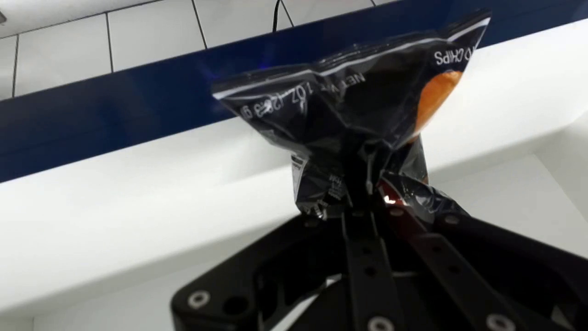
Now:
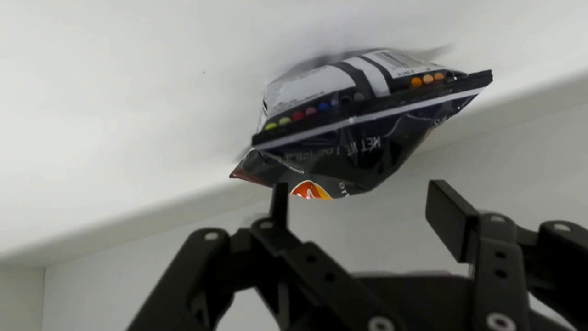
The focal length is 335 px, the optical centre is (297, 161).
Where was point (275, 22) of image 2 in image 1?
[260, 162]
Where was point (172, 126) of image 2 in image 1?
[187, 211]
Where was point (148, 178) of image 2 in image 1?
[156, 242]
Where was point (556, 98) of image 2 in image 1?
[429, 180]
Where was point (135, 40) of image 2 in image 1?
[185, 174]
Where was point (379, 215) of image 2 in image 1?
hidden
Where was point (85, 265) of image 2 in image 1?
[75, 314]
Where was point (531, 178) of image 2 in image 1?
hidden
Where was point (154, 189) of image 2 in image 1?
[157, 249]
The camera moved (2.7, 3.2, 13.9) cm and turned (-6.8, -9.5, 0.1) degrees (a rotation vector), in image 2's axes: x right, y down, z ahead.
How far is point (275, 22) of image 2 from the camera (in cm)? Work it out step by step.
In image 1: (260, 162)
Lens distortion: small
With the camera's turn undone = (260, 162) rotated by (6.8, 9.5, -0.1) degrees = (316, 122)
Shift in y = 122 − 22 = 100 px
Pixels from centre = 122 − 161 = -39 px
Depth = (focal length × move down − pixels from centre × move ahead) / shift = (335 × 3.2 − (-39) × 13.9) / 100 = (1072 − (-542.1)) / 100 = 1614.1 / 100 = 16.1 cm
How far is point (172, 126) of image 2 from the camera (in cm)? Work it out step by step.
In image 1: (187, 211)
Lens distortion: small
With the camera's turn undone = (187, 211) rotated by (6.8, 9.5, -0.1) degrees = (247, 170)
Shift in x = 247 − 172 = 75 px
Pixels from centre = 247 − 297 = -50 px
Depth = (focal length × move right − pixels from centre × move ahead) / shift = (335 × 2.7 − (-50) × 13.9) / 75 = (904.5 − (-695)) / 75 = 1599.5 / 75 = 21.3 cm
